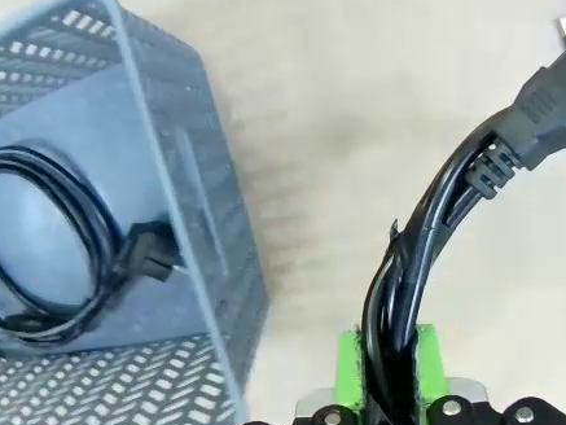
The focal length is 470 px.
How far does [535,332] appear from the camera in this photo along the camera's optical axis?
11.89 inches

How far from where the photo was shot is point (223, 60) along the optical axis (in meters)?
0.294

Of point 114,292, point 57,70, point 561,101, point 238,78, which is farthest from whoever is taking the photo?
point 114,292

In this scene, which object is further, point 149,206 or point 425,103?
point 149,206

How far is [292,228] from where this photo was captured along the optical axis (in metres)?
0.311

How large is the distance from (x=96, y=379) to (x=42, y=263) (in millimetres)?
108

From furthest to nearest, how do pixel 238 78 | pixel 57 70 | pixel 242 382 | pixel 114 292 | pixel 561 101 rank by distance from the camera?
pixel 114 292 → pixel 238 78 → pixel 57 70 → pixel 242 382 → pixel 561 101

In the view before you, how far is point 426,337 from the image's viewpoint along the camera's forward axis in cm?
12.8

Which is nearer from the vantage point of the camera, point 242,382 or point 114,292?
point 242,382

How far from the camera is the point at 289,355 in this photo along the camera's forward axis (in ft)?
1.085

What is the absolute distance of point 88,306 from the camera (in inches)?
12.41

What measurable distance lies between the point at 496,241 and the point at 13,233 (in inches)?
14.48

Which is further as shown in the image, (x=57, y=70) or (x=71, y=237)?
(x=71, y=237)

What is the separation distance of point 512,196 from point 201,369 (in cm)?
23.1

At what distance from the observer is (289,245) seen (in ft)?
1.029

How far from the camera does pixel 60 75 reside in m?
0.272

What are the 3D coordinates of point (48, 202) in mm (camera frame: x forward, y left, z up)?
(330, 180, 8)

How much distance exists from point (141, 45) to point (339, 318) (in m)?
0.220

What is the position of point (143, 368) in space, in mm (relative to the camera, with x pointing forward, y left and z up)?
(304, 97, -108)

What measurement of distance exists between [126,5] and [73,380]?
0.273m

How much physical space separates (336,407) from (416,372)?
0.083ft

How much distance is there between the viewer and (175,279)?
0.327 meters

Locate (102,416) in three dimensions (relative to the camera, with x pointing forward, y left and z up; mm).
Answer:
(251, 108, -123)
